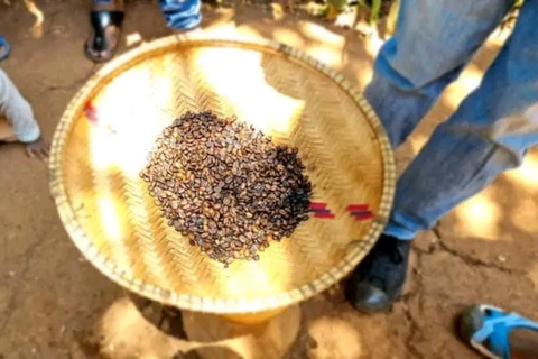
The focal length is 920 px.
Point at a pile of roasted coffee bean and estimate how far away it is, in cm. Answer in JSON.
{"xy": [225, 185], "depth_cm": 157.8}
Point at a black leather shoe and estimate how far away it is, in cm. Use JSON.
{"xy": [379, 276], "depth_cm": 185.3}
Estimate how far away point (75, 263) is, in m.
1.87
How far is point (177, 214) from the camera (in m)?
1.54
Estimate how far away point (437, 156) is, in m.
1.63
